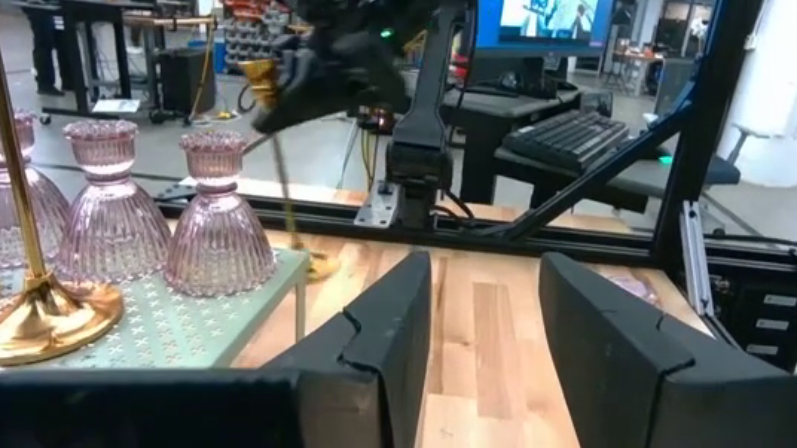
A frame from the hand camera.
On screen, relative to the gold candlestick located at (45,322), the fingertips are higher.
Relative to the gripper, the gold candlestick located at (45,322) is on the left.
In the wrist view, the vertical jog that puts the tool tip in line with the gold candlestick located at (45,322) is 9 centimetres down.
